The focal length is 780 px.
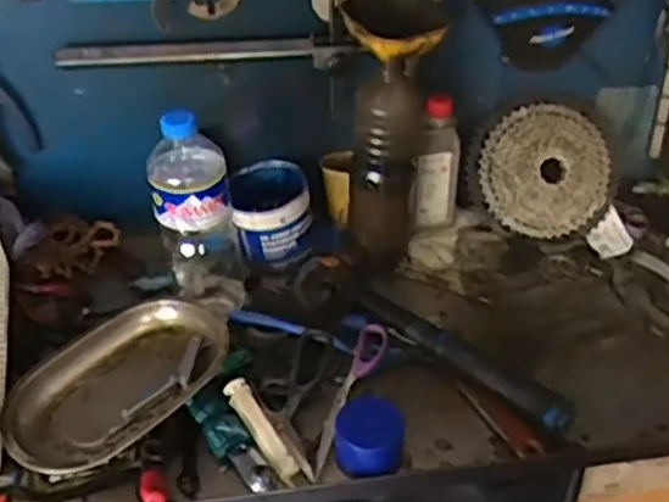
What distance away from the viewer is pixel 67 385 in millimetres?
769

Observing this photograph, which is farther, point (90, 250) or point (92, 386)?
point (90, 250)

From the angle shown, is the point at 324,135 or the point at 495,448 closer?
the point at 495,448

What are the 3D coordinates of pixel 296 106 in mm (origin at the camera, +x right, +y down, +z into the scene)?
(-44, -168, 909)

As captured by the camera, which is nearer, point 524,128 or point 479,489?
point 479,489

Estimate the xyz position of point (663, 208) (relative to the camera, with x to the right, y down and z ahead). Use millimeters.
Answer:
(426, -54, 1001)

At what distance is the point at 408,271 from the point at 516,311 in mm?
142

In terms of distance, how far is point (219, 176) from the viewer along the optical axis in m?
0.786

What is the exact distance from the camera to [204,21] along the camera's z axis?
2.738 feet

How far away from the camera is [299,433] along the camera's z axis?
76.5cm

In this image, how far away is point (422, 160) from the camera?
3.041ft

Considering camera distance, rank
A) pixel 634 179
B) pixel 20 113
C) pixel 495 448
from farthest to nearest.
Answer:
1. pixel 634 179
2. pixel 20 113
3. pixel 495 448

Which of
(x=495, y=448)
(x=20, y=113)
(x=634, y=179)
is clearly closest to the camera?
(x=495, y=448)

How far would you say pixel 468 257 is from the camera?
3.124ft

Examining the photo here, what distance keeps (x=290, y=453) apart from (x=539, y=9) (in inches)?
21.68

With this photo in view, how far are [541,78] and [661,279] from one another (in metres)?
0.278

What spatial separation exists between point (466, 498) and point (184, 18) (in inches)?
22.75

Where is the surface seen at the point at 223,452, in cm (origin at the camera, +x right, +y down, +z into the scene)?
(-10.3, 18.7, 72.4)

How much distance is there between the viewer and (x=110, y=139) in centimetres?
93.1

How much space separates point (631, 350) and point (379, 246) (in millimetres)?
306

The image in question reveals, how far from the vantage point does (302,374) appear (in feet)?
2.599

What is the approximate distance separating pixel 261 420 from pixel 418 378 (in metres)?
0.175

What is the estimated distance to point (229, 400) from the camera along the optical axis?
756 millimetres
